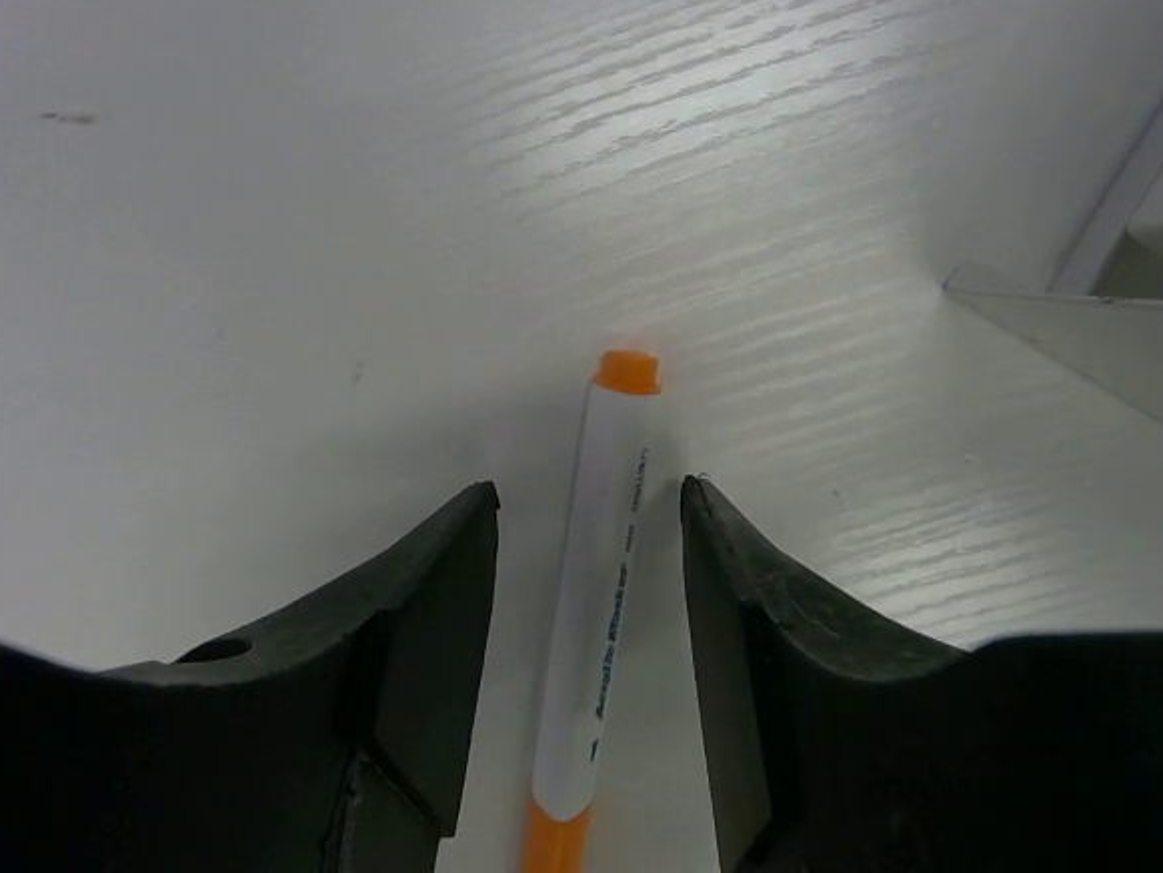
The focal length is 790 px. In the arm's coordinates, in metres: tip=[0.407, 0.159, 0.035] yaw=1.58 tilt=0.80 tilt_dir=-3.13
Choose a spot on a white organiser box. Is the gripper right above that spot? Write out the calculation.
White organiser box: at (1143, 311)
Going straight down, the gripper lands at: (590, 492)
Offset right in the image ≈ 0.072 m
Offset up in the image ≈ 0.033 m
Image right, in the arm's axes = (cos(yaw), sin(yaw)) = (cos(1.58), sin(1.58)) = (-0.009, 1.000)
Image up, in the arm's axes = (-sin(yaw), cos(yaw)) = (-1.000, -0.009)
Move = offset right × image right + offset up × image up = 0.072 × (-0.009, 1.000) + 0.033 × (-1.000, -0.009) = (-0.034, 0.072) m
New position = tip + move = (0.407, 0.159) + (-0.034, 0.072) = (0.373, 0.231) m
Distance to move = √((-0.034)² + 0.072²) = 0.080 m
Lined up (within 0.02 m)? 0.080 ≥ 0.02, so no
